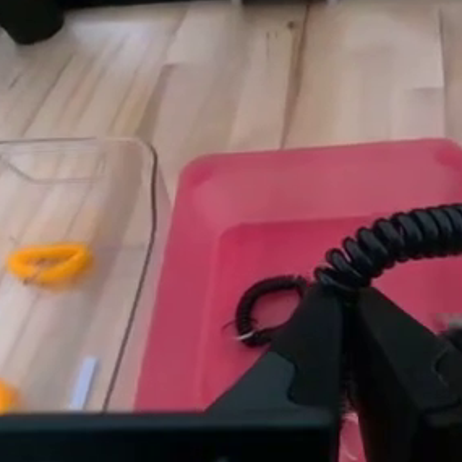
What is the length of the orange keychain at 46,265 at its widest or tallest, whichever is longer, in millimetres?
Approximately 63 millimetres
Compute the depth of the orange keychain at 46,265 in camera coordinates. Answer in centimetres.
Approximately 39.6 centimetres
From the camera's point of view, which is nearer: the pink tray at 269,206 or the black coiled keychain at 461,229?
The black coiled keychain
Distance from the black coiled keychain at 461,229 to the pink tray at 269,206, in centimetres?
Approximately 29.2 centimetres
